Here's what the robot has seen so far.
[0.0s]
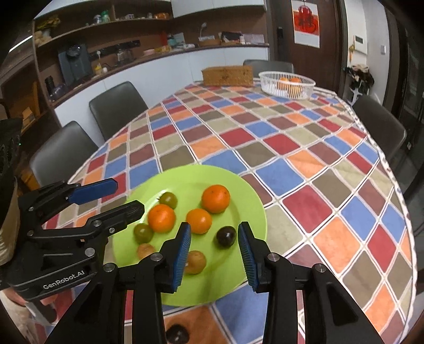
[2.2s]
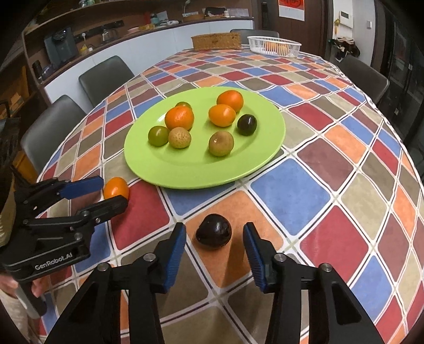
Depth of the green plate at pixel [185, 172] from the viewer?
Roughly 16.2 cm.
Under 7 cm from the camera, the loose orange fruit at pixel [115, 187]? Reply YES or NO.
NO
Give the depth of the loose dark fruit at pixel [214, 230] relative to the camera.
I'd say 11.9 cm.
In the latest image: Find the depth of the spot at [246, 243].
I'd estimate 10.8 cm.
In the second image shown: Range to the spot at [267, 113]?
About 20.5 cm.
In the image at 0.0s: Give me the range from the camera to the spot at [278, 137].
35.3 cm, roughly.
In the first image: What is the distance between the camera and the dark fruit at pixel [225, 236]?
It's roughly 18.3 cm from the lens.
